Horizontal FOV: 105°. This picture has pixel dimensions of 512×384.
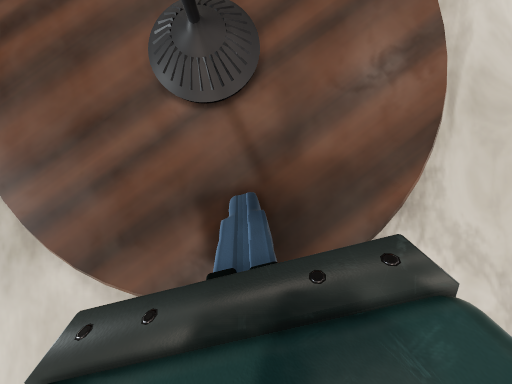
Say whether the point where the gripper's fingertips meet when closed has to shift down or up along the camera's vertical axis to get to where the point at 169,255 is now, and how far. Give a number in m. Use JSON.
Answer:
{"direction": "down", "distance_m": 0.040}

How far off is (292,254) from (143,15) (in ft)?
0.759

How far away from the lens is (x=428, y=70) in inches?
6.40

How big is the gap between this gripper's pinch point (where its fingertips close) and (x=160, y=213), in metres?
0.068

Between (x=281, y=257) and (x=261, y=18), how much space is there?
0.646 feet

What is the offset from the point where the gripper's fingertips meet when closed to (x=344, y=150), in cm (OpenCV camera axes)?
(7.9, -4.4, 0.7)

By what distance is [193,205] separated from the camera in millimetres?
157

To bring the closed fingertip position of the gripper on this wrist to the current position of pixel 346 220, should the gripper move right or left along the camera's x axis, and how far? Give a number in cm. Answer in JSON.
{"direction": "right", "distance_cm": 8.0}

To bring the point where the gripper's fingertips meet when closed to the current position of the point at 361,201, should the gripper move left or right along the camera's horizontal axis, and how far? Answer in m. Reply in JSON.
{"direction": "right", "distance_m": 0.092}

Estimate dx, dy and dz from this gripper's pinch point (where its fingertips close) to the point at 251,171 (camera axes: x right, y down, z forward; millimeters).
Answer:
(4, -27, 6)

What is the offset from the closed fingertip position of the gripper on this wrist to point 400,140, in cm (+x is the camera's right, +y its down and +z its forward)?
(12.5, -5.2, 0.8)

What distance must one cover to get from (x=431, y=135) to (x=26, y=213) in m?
0.330

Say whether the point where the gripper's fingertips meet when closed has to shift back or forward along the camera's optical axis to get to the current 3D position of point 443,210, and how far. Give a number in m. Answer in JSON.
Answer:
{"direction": "forward", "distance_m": 0.037}

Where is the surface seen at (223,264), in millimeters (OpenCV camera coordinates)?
(-14, 32, 87)

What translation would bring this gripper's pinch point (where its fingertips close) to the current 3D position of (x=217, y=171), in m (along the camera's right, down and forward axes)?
(-0.023, -0.027, 0.006)

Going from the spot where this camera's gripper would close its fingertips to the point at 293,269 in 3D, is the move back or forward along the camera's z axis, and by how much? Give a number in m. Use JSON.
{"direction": "back", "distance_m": 0.092}

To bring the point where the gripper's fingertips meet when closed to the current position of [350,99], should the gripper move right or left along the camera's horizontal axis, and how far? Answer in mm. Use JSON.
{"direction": "right", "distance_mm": 85}

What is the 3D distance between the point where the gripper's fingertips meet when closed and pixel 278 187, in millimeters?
30

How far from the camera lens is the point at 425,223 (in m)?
0.189

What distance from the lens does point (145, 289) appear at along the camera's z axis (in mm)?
154
